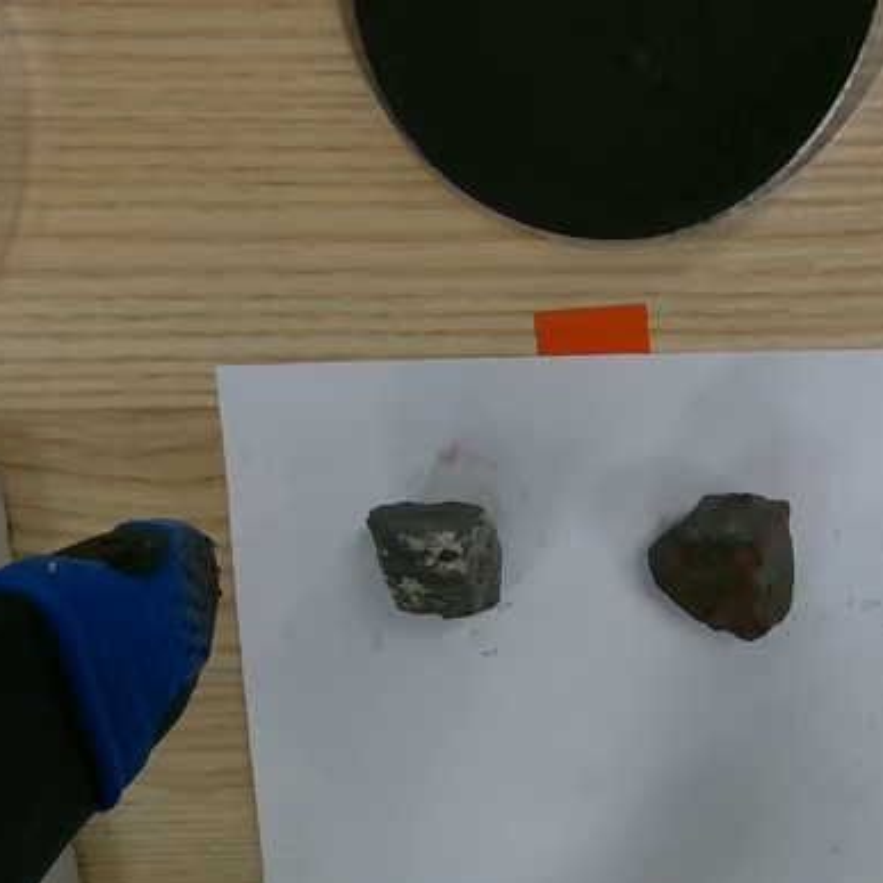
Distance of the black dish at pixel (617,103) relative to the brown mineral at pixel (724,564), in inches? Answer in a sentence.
The brown mineral at pixel (724,564) and the black dish at pixel (617,103) sit about 3.1 in from each other.
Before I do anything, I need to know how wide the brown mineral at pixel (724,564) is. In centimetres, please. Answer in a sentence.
The brown mineral at pixel (724,564) is approximately 2.5 cm in width.
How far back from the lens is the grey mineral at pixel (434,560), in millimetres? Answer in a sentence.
The camera sees the grey mineral at pixel (434,560) at a depth of 146 mm.
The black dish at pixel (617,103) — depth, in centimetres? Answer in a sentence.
The distance between the lens and the black dish at pixel (617,103) is 14.7 cm.
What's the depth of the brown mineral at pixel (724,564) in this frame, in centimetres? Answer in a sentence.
The depth of the brown mineral at pixel (724,564) is 15.0 cm.
